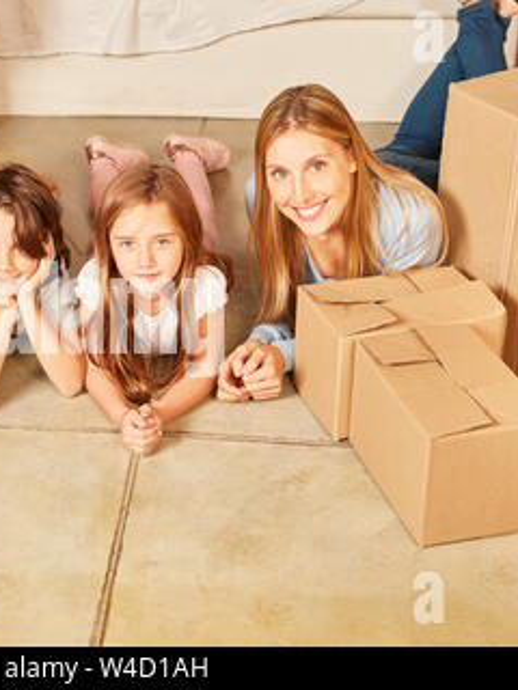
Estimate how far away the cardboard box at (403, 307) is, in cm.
167.4
